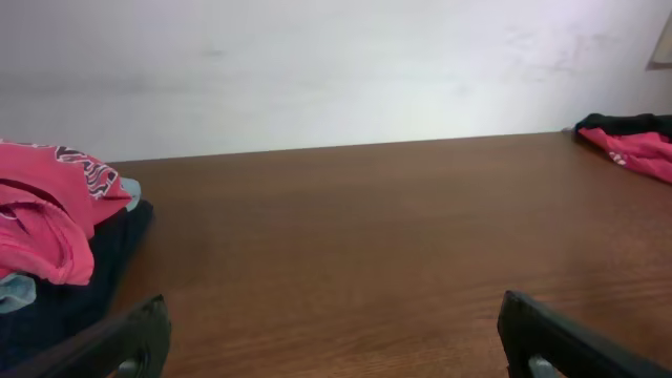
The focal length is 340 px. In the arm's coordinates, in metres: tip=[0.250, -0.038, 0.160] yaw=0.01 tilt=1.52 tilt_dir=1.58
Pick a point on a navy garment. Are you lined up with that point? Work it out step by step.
Navy garment: at (68, 308)
Spot straight below the gripper: below the picture
Offset right in the picture ≈ -0.209 m
Offset up in the picture ≈ 0.121 m
Picture right, in the arm's axes = (cos(yaw), sin(yaw)) = (cos(0.01), sin(0.01)) = (1.000, 0.010)
Picture up, in the arm's axes = (-sin(yaw), cos(yaw)) = (-0.010, 1.000)
Move = offset right * picture right + offset up * picture up = -0.209 * (1.000, 0.010) + 0.121 * (-0.010, 1.000) = (-0.210, 0.119) m
Goal = tip + move = (0.250, -0.038) + (-0.210, 0.119) = (0.040, 0.081) m
Distance to move = sqrt((-0.210)^2 + 0.119^2) = 0.241 m
Lined up (within 0.02 m)? 0.241 >= 0.02, so no
